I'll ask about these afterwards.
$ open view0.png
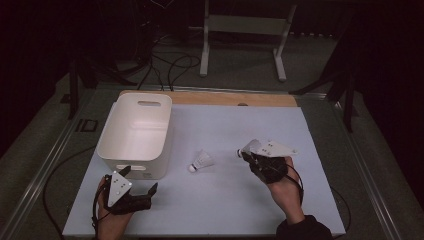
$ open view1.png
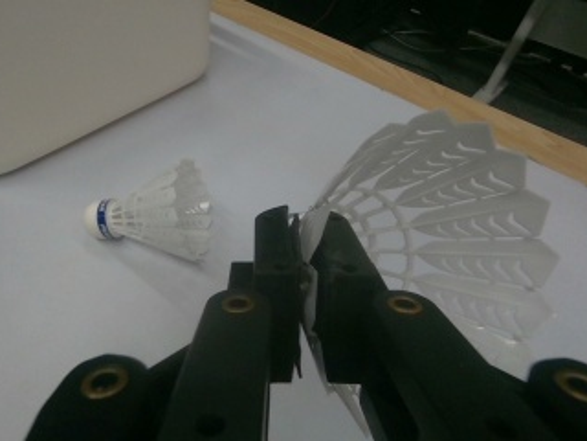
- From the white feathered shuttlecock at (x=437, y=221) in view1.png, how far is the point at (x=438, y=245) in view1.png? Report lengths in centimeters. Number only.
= 1.0
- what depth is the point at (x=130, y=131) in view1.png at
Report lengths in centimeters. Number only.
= 33.2
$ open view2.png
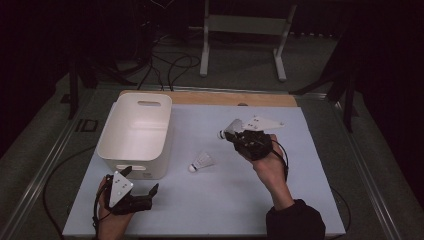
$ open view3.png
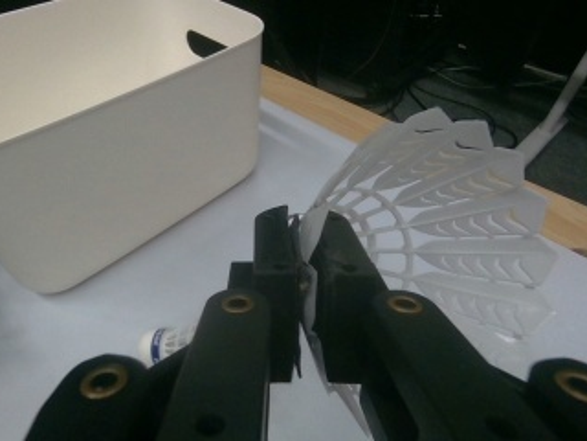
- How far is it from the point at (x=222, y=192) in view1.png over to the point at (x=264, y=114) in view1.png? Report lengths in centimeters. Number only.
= 10.8
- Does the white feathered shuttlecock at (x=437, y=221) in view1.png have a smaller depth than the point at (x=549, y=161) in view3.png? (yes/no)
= Yes.
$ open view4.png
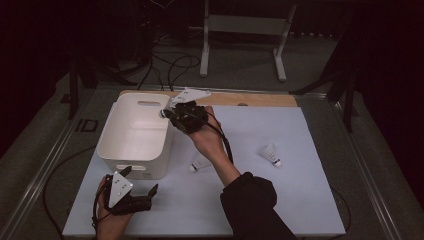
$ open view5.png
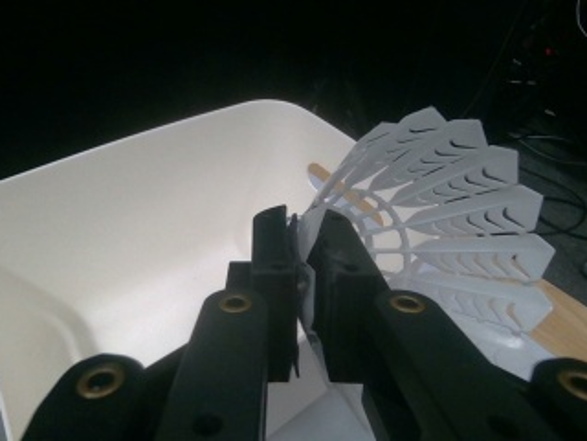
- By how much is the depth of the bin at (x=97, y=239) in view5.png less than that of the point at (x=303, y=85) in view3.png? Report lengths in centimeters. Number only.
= 29.2
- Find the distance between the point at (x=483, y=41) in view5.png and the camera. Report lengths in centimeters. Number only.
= 121.3
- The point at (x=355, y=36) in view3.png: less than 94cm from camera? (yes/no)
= No.
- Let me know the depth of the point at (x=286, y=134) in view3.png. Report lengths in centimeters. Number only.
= 46.3
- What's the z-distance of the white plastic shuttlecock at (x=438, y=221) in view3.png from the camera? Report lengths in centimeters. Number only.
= 16.3
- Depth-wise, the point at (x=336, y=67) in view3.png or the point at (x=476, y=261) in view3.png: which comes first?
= point at (x=476, y=261) in view3.png
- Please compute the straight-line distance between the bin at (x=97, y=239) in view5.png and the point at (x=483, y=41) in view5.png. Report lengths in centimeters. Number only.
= 127.6
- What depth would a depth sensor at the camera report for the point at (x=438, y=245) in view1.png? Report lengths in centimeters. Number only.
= 16.8
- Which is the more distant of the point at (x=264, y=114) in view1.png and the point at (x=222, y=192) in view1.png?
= point at (x=264, y=114) in view1.png
